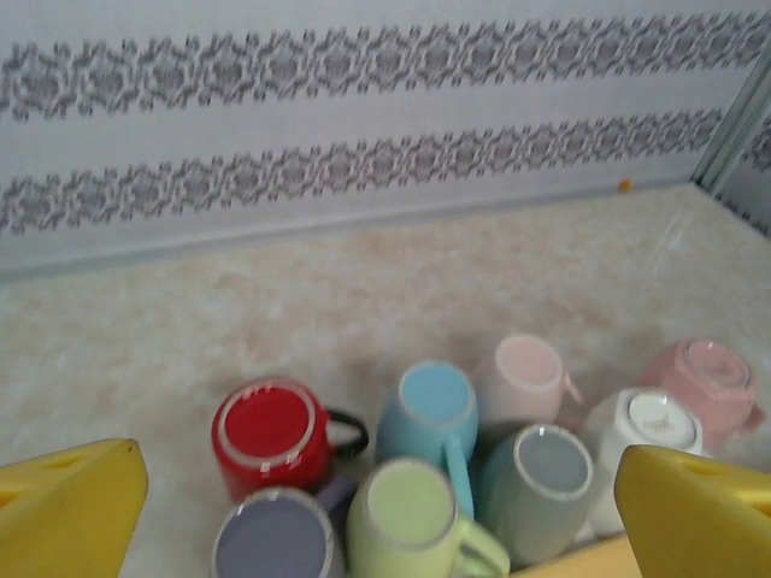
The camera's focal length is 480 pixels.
<question>From the camera's view, the blue handle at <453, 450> is not on which side of the red mug at <269, 426>: right or left?</question>
<answer>left</answer>
<question>If I widen the canvas only on the side where the blue handle lies relative to the gripper, do I extend the left or right edge?</question>
<answer>right</answer>
<question>Which of the image's two halves, right or left, should you print if you want the red mug at <269, 426> in the print?</question>
<answer>left</answer>
<question>If the white ceramic mug at <521, 379> were pushed to the right in the image, would it end up nearer the photo's centre?</question>
<answer>no</answer>
